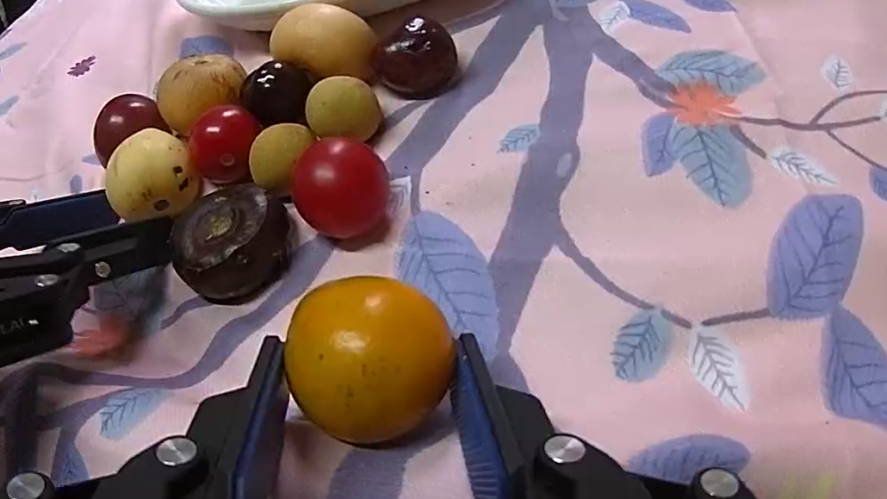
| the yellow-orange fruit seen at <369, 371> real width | 1.4 in |
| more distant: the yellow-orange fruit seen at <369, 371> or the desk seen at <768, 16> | the desk |
